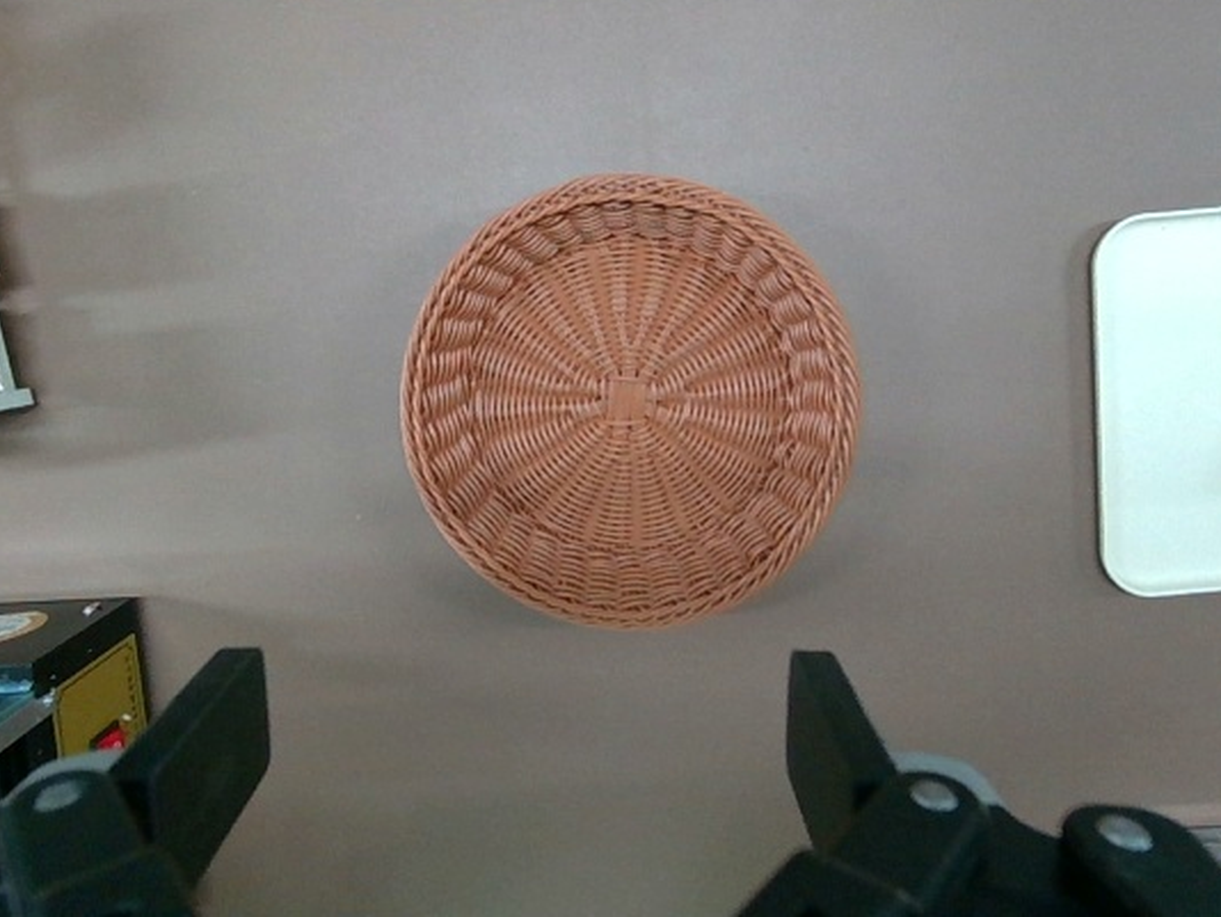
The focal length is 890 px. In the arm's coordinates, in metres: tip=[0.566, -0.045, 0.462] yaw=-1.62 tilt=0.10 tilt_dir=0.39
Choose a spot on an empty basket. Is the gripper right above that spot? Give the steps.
Empty basket: pixel (629, 396)
Spot straight below the gripper: (607, 406)
Gap right in the picture ≈ 0.016 m
Gap up in the picture ≈ 0.007 m
Picture right, in the arm's axes = (cos(yaw), sin(yaw)) = (cos(-1.62), sin(-1.62)) = (-0.049, -0.999)
Picture up, in the arm's axes = (-sin(yaw), cos(yaw)) = (0.999, -0.049)
Move = gap right × picture right + gap up × picture up = 0.016 × (-0.049, -0.999) + 0.007 × (0.999, -0.049) = (0.006, -0.016) m
Target = tip + move = (0.566, -0.045) + (0.006, -0.016) = (0.572, -0.061) m
Length of the move = √(0.006² + (-0.016)²) = 0.017 m
Lined up (within 0.02 m)? 0.017 < 0.02, so yes
